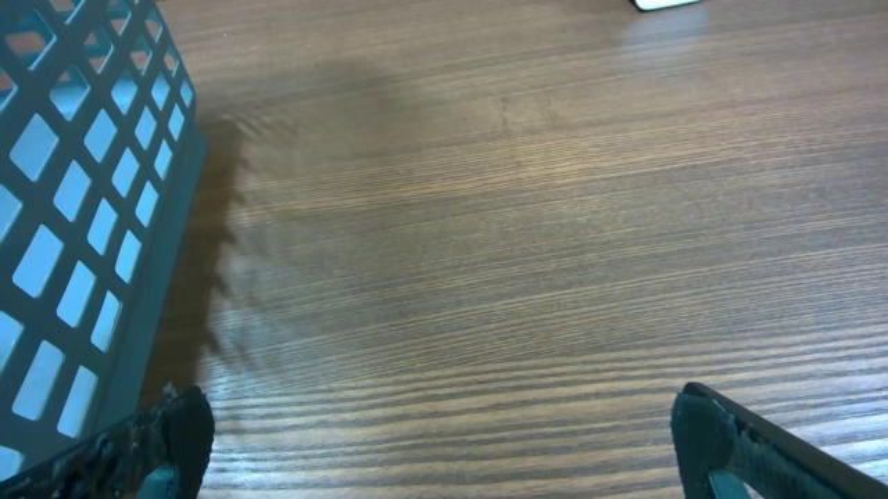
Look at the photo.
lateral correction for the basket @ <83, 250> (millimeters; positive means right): -155
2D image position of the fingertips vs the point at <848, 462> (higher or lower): higher
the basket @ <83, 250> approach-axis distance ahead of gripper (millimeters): 101
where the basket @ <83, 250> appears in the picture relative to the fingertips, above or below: above
